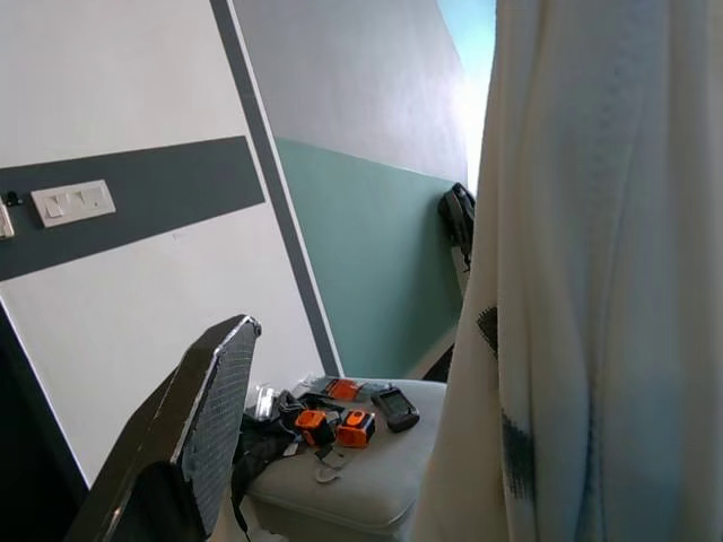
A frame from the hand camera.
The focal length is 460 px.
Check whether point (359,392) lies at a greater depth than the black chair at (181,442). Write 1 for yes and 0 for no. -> 1
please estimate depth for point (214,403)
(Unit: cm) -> 8.0 cm.
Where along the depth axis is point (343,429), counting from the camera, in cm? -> 105.1 cm.
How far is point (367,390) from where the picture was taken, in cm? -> 118.5 cm.
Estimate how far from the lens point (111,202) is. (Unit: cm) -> 102.9 cm.
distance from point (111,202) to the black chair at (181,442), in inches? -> 43.9 in.
